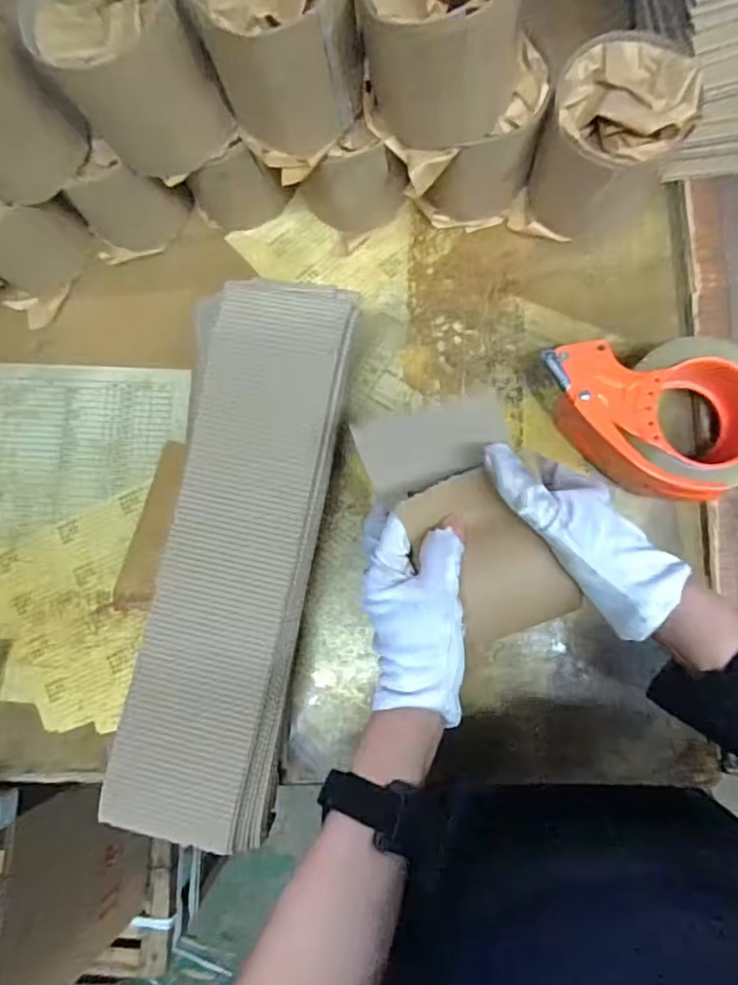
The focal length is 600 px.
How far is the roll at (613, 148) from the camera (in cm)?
44.4
